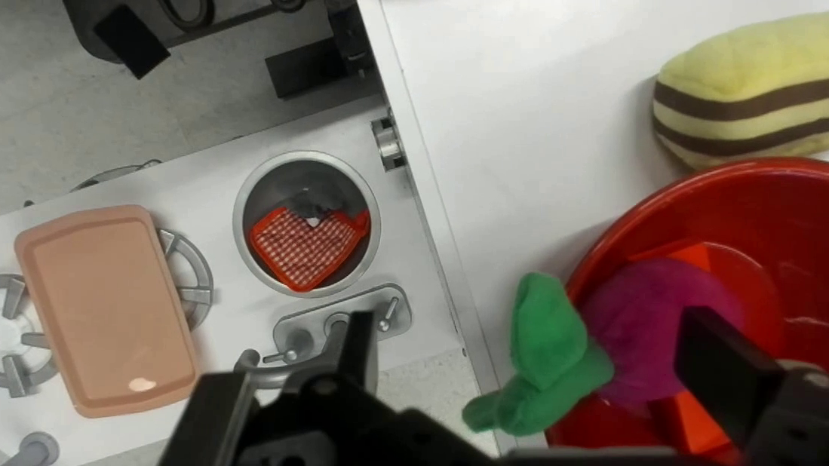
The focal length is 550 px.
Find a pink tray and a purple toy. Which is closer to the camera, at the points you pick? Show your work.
Pink tray: at (105, 309), depth ≈ 60.0 cm
Purple toy: at (646, 323), depth ≈ 19.0 cm
Compare the depths: 19.0 < 60.0
Closer: purple toy
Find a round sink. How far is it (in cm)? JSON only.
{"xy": [238, 219], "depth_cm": 60.9}
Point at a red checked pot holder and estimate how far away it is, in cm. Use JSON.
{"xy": [305, 249], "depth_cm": 62.5}
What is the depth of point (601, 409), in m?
0.24
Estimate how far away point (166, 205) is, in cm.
60.3
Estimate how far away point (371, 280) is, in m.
0.63
